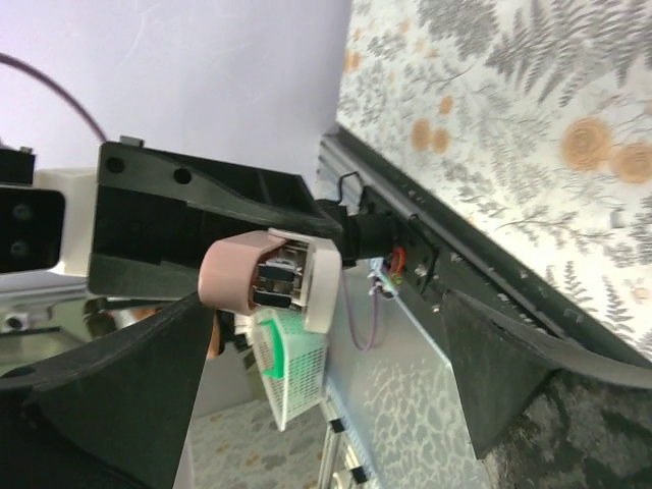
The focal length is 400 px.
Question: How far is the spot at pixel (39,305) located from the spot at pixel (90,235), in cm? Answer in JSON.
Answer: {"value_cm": 64.7}

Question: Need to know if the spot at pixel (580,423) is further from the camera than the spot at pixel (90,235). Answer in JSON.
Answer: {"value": false}

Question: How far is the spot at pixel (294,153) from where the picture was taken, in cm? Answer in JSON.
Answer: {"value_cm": 79.0}

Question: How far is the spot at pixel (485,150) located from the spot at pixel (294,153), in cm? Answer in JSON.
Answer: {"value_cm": 46.1}

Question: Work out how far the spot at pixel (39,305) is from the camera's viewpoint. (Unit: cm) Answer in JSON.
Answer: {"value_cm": 71.2}

